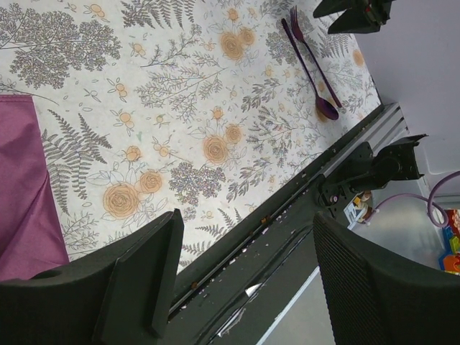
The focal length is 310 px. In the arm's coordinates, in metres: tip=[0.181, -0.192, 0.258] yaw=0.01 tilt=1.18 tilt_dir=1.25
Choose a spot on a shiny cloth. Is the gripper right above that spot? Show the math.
Shiny cloth: pixel (3, 244)
Where the gripper would land: (111, 226)
Error right in the image ≈ -0.092 m
Error up in the image ≈ -0.018 m
Image right, in the arm's axes = (cos(yaw), sin(yaw)) = (cos(0.01), sin(0.01)) = (1.000, 0.010)
Image up, in the arm's axes = (-sin(yaw), cos(yaw)) = (-0.010, 1.000)
Move = error right × image right + error up × image up = -0.092 × (1.000, 0.010) + (-0.018) × (-0.010, 1.000) = (-0.092, -0.019) m
Goal = tip + move = (0.181, -0.192) + (-0.092, -0.019) = (0.089, -0.211) m
Length of the move = √((-0.092)² + (-0.019)²) = 0.094 m
Lined up (within 0.02 m)? 0.094 ≥ 0.02, so no
